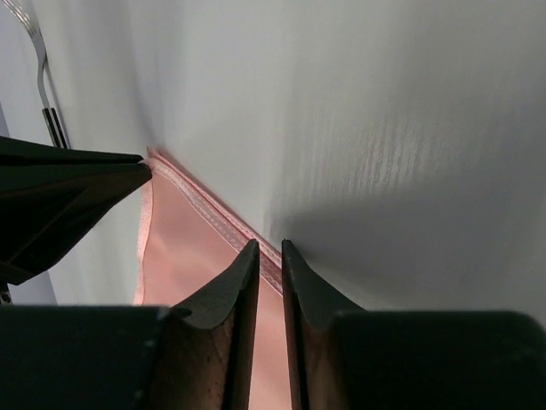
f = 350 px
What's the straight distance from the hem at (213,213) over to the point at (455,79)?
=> around 12.5 cm
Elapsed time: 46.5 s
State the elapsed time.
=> 46.5 s
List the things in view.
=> A pink cloth, a fork, a white covered surface, dark gripper fingers and another dark pointed object at the left are in view.
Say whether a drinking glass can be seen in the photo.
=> No, there is no drinking glass in view.
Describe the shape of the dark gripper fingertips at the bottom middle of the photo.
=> They taper upward to narrow, pointed tips.
